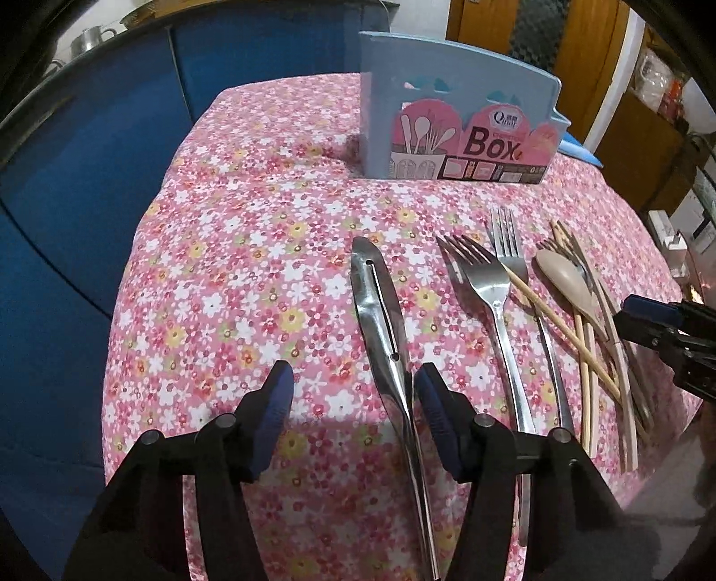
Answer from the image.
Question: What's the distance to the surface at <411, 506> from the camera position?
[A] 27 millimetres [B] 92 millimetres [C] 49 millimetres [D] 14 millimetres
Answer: B

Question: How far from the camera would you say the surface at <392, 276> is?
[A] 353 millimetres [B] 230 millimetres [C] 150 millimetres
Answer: C

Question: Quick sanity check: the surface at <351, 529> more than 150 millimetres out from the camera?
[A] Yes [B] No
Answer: B

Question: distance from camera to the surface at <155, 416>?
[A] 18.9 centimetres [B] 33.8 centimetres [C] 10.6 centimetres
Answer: C

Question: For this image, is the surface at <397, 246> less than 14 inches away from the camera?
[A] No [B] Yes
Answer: B

